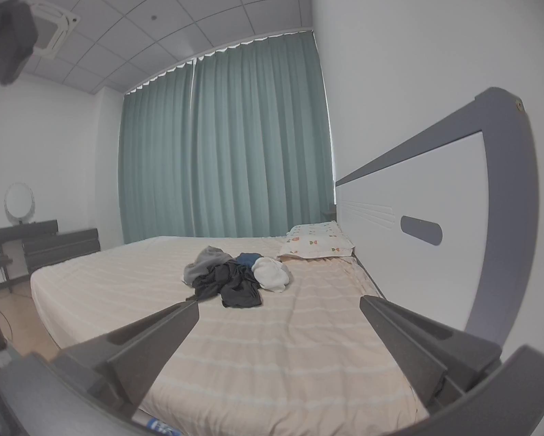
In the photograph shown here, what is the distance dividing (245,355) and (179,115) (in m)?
2.690

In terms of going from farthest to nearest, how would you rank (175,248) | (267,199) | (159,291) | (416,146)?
(267,199)
(175,248)
(159,291)
(416,146)

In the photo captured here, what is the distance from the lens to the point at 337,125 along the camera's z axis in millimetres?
1222

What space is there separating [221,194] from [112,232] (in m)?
2.130

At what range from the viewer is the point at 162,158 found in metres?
2.170

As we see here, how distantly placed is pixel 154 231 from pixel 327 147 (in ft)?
8.463

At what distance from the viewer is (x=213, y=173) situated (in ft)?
6.656

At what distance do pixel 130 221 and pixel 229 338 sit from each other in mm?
3000

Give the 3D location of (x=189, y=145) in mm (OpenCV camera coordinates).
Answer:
(-1070, -922, 2055)

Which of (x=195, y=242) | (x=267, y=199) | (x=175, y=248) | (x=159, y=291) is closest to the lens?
(x=159, y=291)

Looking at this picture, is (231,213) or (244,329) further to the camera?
(231,213)

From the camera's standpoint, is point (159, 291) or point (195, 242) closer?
point (159, 291)

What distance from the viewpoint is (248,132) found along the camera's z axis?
1.885 m

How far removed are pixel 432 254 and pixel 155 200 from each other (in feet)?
9.296

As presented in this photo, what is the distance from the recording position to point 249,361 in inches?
12.99

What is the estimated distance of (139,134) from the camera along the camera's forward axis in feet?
7.311

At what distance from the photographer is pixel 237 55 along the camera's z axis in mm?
1783

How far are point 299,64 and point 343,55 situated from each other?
4.430ft

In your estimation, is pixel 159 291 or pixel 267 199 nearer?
pixel 159 291

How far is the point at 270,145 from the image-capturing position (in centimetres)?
185.4

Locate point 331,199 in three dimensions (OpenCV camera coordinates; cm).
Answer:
(63.3, -19.2, 183.1)

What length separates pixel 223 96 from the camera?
1888 millimetres

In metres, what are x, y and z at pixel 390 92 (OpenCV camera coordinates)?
(0.309, -0.325, 0.343)
